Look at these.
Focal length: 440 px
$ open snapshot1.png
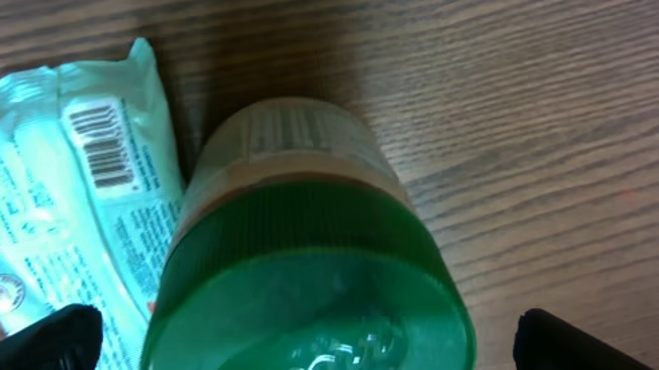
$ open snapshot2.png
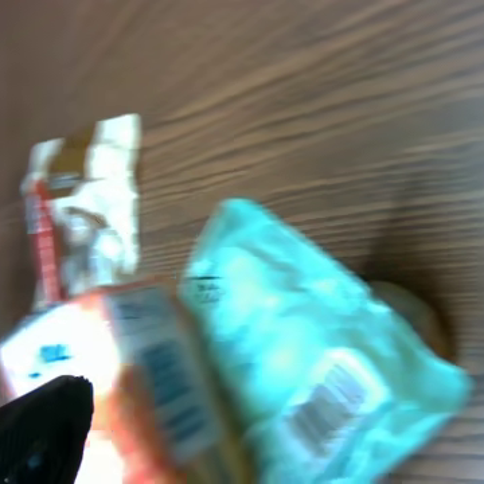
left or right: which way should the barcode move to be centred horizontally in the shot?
left
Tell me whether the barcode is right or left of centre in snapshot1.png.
left
